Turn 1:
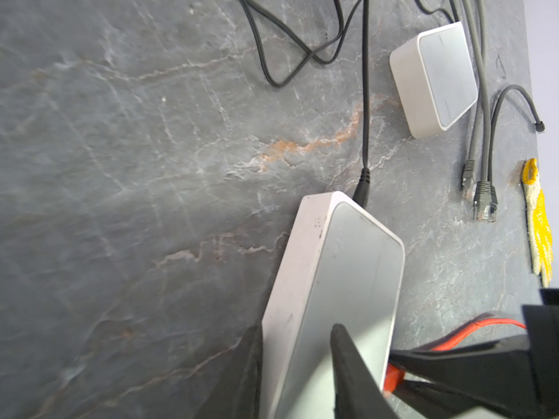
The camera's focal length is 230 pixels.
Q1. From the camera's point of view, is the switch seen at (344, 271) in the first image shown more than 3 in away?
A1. Yes

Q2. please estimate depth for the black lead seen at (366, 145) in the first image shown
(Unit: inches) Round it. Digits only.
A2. 6

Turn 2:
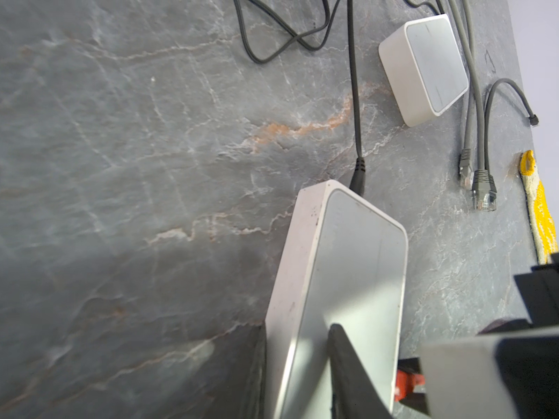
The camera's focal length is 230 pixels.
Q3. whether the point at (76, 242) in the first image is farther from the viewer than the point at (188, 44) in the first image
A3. No

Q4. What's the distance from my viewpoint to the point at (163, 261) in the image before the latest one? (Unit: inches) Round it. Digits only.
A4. 4

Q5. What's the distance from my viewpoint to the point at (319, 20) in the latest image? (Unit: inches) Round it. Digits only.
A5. 6

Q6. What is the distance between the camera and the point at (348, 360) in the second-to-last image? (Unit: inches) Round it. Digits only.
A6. 3

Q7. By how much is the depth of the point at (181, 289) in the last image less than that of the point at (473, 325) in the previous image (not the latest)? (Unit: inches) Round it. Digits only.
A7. 6

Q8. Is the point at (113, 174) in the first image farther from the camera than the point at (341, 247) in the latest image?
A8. No

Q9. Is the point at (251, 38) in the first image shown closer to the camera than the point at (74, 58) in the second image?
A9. No

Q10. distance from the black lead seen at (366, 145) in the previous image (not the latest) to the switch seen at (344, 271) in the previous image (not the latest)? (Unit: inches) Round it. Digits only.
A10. 4

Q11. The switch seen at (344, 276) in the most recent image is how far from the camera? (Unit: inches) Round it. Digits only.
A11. 4

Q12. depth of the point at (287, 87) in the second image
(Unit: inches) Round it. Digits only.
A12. 5

